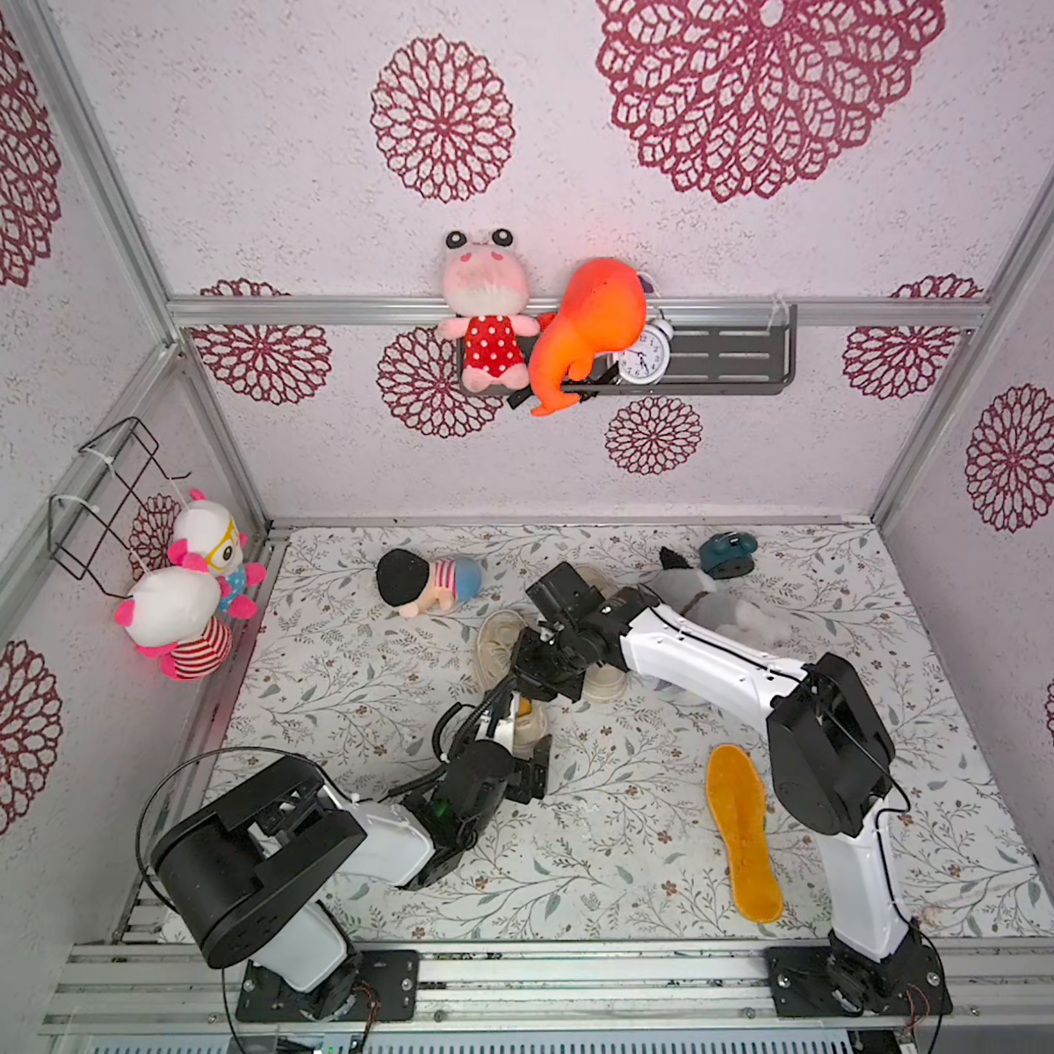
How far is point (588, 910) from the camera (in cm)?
81.0
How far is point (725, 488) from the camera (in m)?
1.238
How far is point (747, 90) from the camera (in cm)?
76.0
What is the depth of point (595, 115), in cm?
77.6
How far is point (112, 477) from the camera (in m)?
0.803
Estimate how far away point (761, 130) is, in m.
0.792
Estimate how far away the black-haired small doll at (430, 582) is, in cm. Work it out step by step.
Endpoints: (376, 582), (483, 582)
Real size ≈ 17.3 cm
Size in pixels = 483 - 376 = 107 px
Focal length ≈ 650 px
Distance = focal length · real size / size in pixels = 650 · 17.3 / 107 = 105.1 cm
